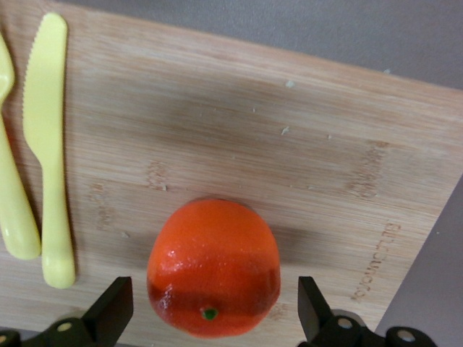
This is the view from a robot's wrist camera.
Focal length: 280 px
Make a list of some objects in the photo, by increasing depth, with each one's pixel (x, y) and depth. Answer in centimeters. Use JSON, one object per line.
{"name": "orange fruit", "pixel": [213, 265], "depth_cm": 13.3}
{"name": "yellow plastic knife", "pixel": [44, 82], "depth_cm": 14.6}
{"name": "wooden cutting board", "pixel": [351, 170], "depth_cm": 16.5}
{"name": "yellow plastic knife", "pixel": [21, 237], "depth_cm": 18.0}

